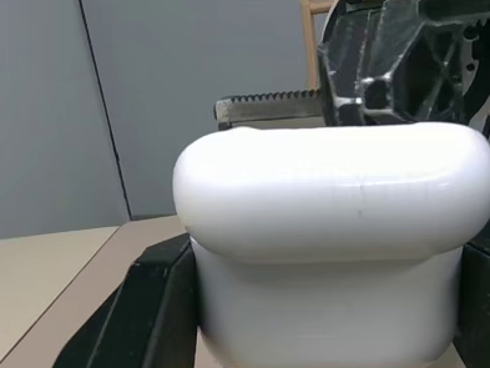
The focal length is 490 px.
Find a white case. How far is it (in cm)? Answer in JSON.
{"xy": [331, 232], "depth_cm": 7.2}
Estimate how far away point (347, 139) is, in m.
0.074
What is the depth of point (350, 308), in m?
0.087
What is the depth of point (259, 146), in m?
0.074
